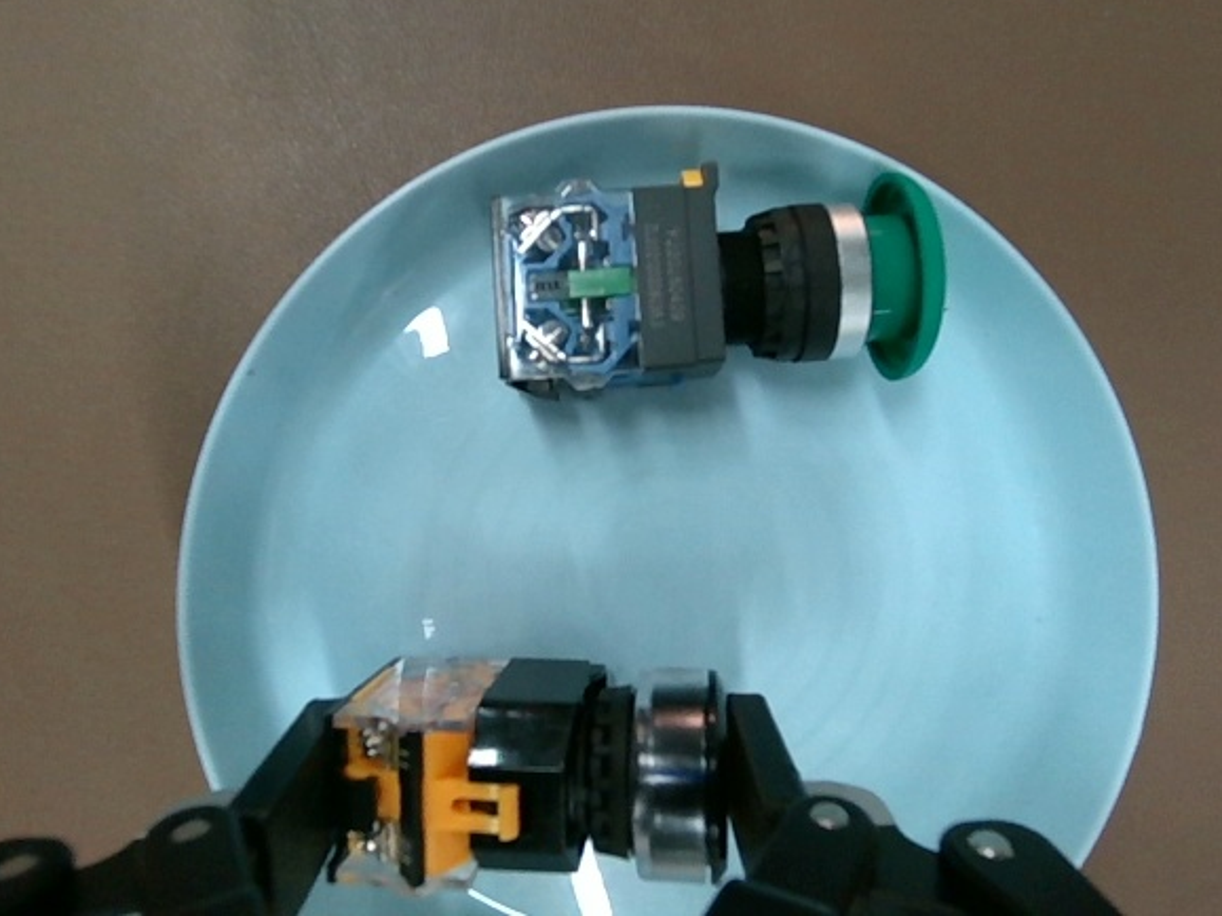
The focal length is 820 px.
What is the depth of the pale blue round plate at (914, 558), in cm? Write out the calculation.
Physical size ≈ 17.7 cm
Opposite edges: (212, 426), (1147, 506)
Size in the image = sqrt((1147 - 212)^2 + (506 - 426)^2) = 938 px
Distance = focal length * physical size / size in the image = 820 * 17.7 / 938 = 15.5 cm
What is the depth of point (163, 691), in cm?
16.8
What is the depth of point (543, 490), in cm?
16.9
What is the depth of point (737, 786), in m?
0.14
